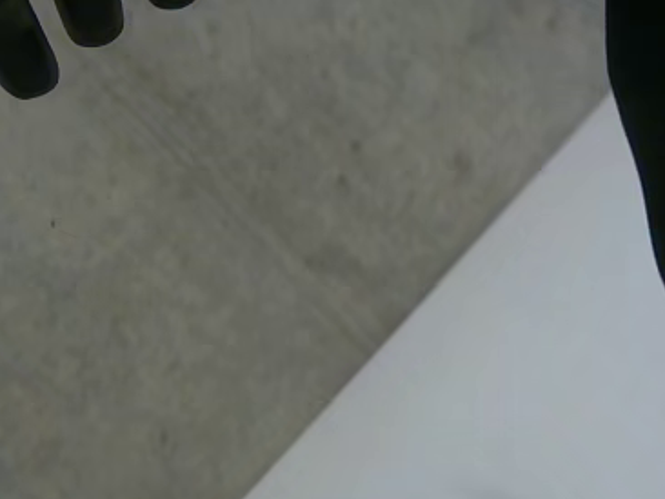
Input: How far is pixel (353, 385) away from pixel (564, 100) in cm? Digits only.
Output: 40.8
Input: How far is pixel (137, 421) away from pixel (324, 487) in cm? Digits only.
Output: 20.6
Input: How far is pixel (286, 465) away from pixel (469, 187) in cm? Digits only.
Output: 35.3
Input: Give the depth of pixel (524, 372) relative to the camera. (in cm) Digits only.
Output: 48.4
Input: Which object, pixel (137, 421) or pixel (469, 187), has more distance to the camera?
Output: pixel (469, 187)
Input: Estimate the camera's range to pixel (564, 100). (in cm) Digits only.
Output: 82.6
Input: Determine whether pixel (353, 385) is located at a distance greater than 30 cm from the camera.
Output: Yes
